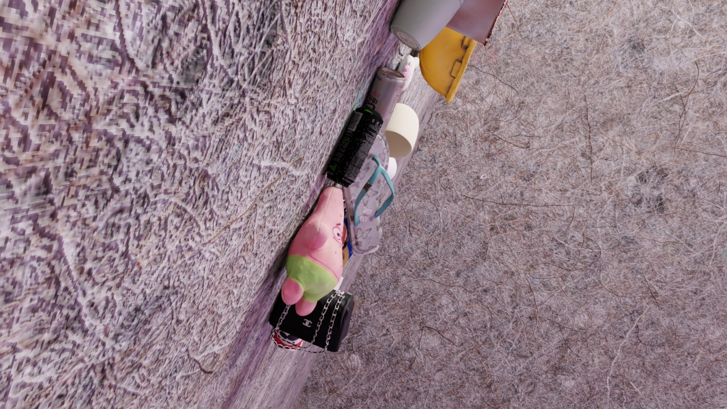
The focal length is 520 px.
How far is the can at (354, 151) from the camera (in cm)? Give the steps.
Edge pixels: (372, 110), (336, 182)
True size ≈ 13.8 cm
Size in pixels = √((372 − 336)² + (182 − 110)²) = 80 px
Depth = focal length × true size / size in pixels = 520 × 13.8 / 80 = 89.7 cm
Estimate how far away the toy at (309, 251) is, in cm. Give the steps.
Edge pixels: (327, 187), (305, 315)
True size ≈ 22.9 cm
Size in pixels = √((327 − 305)² + (315 − 187)²) = 130 px
Depth = focal length × true size / size in pixels = 520 × 22.9 / 130 = 91.6 cm
